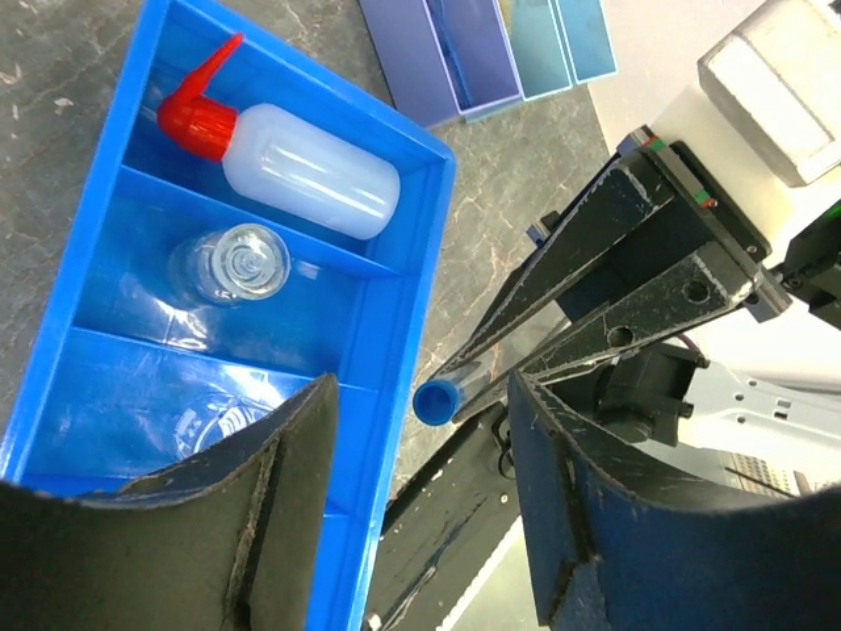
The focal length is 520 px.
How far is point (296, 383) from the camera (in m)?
0.37
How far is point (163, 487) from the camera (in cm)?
7.1
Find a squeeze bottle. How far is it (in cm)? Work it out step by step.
Position in the image: (284, 163)
Opposite edges: (190, 73), (376, 233)
Span in pixels = sqrt((376 - 190)^2 + (233 - 73)^2) = 245 px
Actual span ≈ 14.4 cm
Distance = focal length * actual span / span in pixels = 520 * 14.4 / 245 = 30.6 cm
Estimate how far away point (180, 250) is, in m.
0.30
